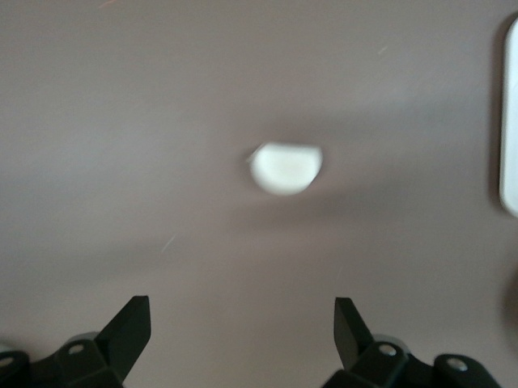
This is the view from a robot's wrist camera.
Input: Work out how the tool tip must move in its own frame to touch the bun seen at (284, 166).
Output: right 3.3 cm; up 7.9 cm; forward 15.5 cm
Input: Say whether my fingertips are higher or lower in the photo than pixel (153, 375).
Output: higher
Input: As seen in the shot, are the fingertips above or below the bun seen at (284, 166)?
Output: below
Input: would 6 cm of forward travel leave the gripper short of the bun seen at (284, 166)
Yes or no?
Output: yes
